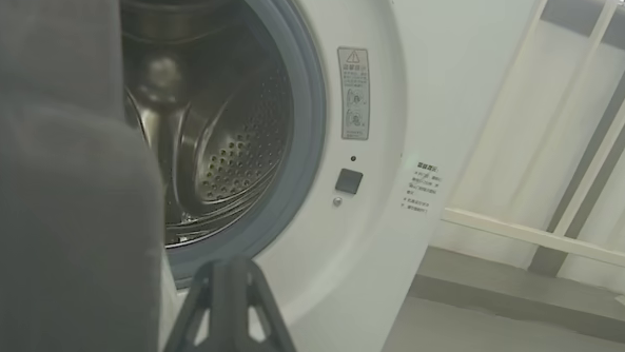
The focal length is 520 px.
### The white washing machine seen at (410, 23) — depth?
around 45.4 centimeters

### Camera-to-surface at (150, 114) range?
around 77.1 centimeters

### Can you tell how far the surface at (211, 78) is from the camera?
around 78.7 centimeters

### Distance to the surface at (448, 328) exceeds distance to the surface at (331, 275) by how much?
around 84.3 centimeters

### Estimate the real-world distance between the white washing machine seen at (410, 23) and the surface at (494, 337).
around 117.2 centimeters

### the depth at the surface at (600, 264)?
around 185.9 centimeters

